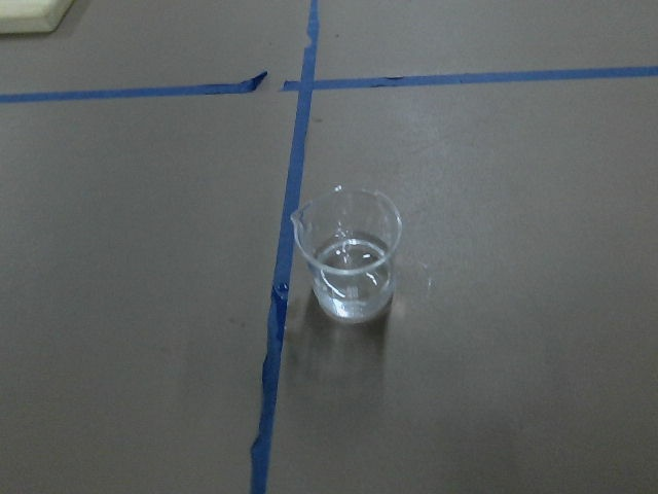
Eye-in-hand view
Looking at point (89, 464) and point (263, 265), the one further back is point (263, 265).
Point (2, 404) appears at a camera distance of 25.1 cm.
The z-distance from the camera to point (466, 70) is 35.1 cm.
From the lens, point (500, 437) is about 22.1 cm away.
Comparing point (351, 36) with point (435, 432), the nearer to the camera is point (435, 432).
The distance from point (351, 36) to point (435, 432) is 30.5 cm.
